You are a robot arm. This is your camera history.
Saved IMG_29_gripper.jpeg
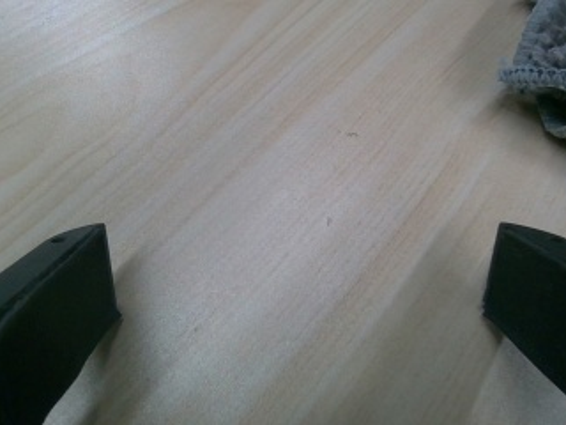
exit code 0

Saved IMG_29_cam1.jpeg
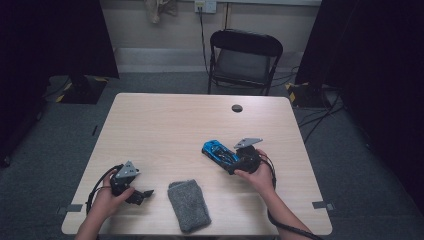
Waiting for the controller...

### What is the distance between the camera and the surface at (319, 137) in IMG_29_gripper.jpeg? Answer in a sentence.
The distance from the camera to the surface at (319, 137) in IMG_29_gripper.jpeg is 124 millimeters.

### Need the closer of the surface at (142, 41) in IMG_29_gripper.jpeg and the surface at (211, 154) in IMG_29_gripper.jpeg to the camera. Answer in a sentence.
The nearer to the camera, of the surface at (142, 41) in IMG_29_gripper.jpeg and the surface at (211, 154) in IMG_29_gripper.jpeg, is the surface at (211, 154) in IMG_29_gripper.jpeg.

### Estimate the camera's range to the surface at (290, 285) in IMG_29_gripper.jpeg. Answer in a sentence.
Looking through the camera, the surface at (290, 285) in IMG_29_gripper.jpeg is about 102 millimeters away.

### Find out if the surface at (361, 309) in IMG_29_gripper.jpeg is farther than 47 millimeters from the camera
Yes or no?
Yes.

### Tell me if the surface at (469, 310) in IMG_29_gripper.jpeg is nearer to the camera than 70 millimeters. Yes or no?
No.

